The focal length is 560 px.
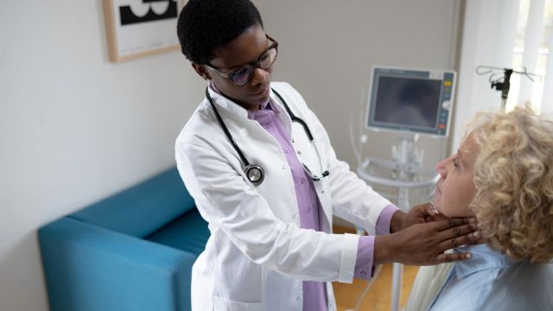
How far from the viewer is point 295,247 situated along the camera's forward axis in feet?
3.96

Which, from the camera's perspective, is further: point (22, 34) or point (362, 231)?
point (362, 231)

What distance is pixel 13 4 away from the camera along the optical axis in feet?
6.78

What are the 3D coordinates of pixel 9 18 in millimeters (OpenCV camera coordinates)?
(-991, -507, 2061)

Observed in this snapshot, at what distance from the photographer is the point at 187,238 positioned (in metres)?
2.68

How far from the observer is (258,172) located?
1324 millimetres

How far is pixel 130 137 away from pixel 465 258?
76.4 inches

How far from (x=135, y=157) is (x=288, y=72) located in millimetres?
1095

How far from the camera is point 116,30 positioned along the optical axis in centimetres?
247

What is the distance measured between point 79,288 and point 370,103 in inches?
58.6

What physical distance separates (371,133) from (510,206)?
7.20ft

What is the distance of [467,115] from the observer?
2.81 meters

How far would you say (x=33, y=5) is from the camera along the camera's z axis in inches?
84.2

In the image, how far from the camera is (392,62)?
301cm

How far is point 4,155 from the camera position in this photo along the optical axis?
2.13 m

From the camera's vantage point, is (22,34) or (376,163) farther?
(376,163)

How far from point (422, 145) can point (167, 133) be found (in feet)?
4.57

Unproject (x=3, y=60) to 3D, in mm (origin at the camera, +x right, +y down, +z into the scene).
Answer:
(-1013, -355, 2066)

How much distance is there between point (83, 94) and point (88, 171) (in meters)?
0.35

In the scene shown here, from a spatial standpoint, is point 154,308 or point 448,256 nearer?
point 448,256

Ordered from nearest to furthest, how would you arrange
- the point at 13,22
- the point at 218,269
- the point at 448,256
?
the point at 448,256 → the point at 218,269 → the point at 13,22

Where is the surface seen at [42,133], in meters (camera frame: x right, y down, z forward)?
(-0.95, -0.09, 2.26)

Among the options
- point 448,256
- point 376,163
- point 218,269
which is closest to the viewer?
point 448,256
